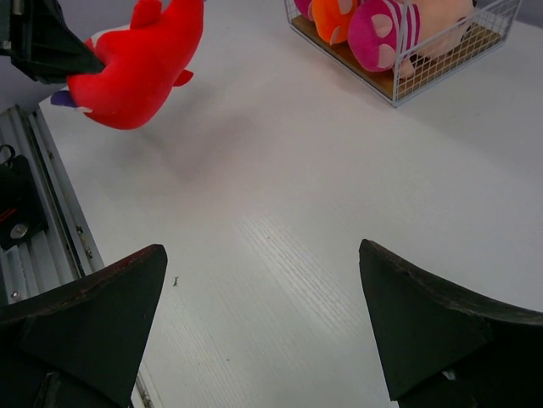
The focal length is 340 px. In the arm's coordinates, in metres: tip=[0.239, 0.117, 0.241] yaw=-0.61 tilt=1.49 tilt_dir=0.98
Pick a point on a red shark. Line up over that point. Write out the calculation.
Red shark: pixel (146, 57)
Spot straight below the gripper: (313, 355)
Offset right in the picture ≈ -0.154 m
Offset up in the picture ≈ 0.292 m
Picture right, in the arm's axes = (cos(yaw), sin(yaw)) = (cos(-0.61), sin(-0.61)) = (0.820, -0.573)
Picture up, in the arm's axes = (-sin(yaw), cos(yaw)) = (0.573, 0.820)
Move = offset right * picture right + offset up * picture up = -0.154 * (0.820, -0.573) + 0.292 * (0.573, 0.820) = (0.041, 0.328) m
New position = tip + move = (0.239, 0.117) + (0.041, 0.328) = (0.280, 0.445) m
Length of the move = sqrt(0.041^2 + 0.328^2) = 0.331 m
Lined up already (within 0.02 m)? 0.331 >= 0.02, so no
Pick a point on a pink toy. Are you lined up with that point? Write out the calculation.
Pink toy: pixel (374, 29)
Spot straight below the gripper: (313, 355)
Offset right in the picture ≈ 0.115 m
Offset up in the picture ≈ 0.349 m
Picture right, in the arm's axes = (cos(yaw), sin(yaw)) = (cos(-0.61), sin(-0.61)) = (0.820, -0.573)
Picture up, in the arm's axes = (-sin(yaw), cos(yaw)) = (0.573, 0.820)
Move = offset right * picture right + offset up * picture up = 0.115 * (0.820, -0.573) + 0.349 * (0.573, 0.820) = (0.294, 0.220) m
New position = tip + move = (0.239, 0.117) + (0.294, 0.220) = (0.533, 0.337) m
Length of the move = sqrt(0.294^2 + 0.220^2) = 0.367 m
Lined up (within 0.02 m)? 0.367 >= 0.02, so no
